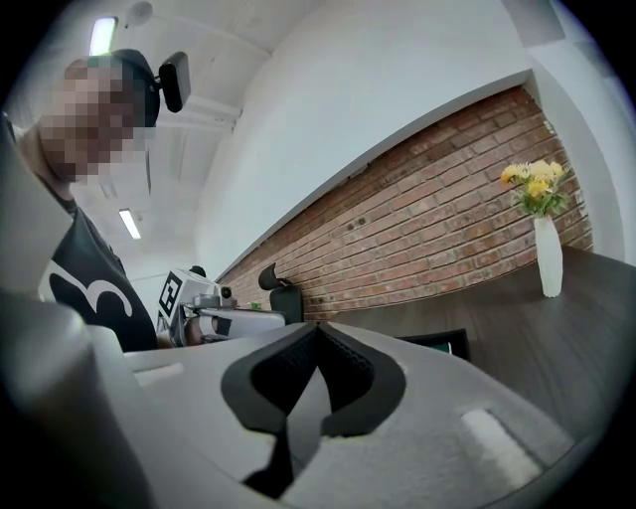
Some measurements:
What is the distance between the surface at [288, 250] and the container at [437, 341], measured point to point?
0.99 m
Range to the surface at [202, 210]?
2.28 m
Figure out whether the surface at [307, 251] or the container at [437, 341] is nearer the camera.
The container at [437, 341]
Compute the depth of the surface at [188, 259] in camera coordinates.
3.07 m
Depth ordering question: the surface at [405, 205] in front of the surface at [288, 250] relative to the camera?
Yes
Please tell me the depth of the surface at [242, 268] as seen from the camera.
1.69 m
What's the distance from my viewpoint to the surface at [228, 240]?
1.51 m
